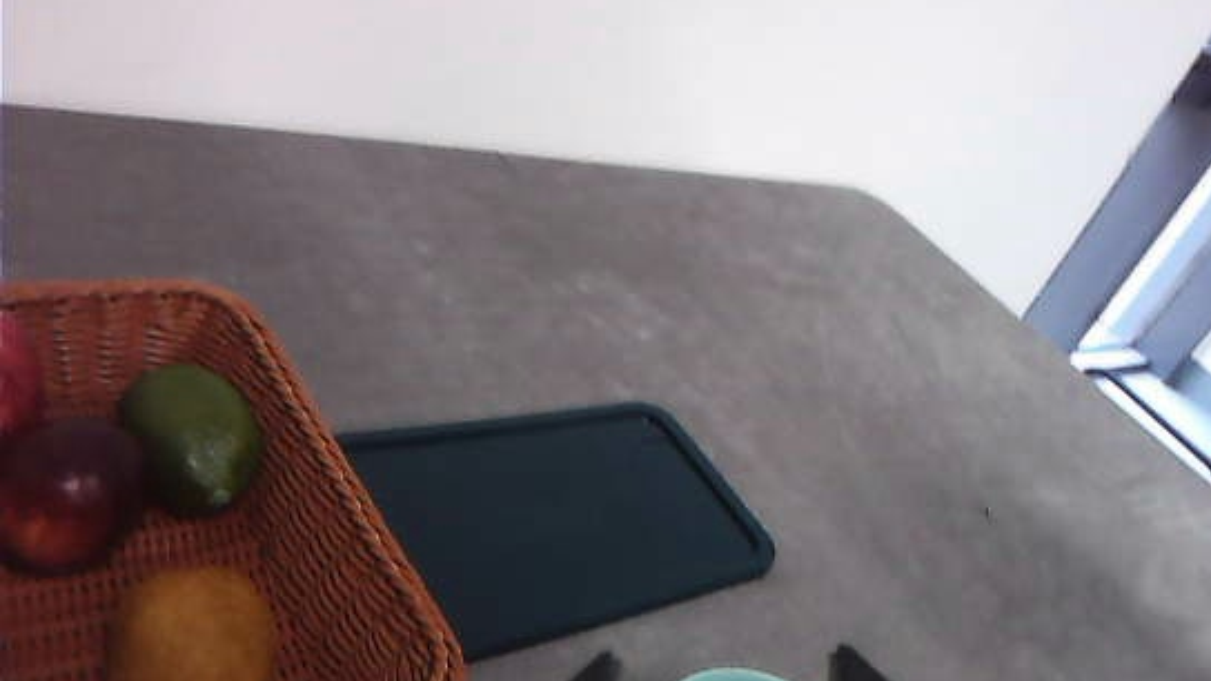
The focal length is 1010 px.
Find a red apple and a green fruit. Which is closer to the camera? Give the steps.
Red apple: at (72, 492), depth ~ 40.7 cm
Green fruit: at (194, 426), depth ~ 46.0 cm
Compare the depths: 40.7 < 46.0
Answer: red apple
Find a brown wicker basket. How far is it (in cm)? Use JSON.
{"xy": [368, 657], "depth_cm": 43.8}
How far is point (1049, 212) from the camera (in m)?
1.691
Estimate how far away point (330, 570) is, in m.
0.459
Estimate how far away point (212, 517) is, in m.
0.478
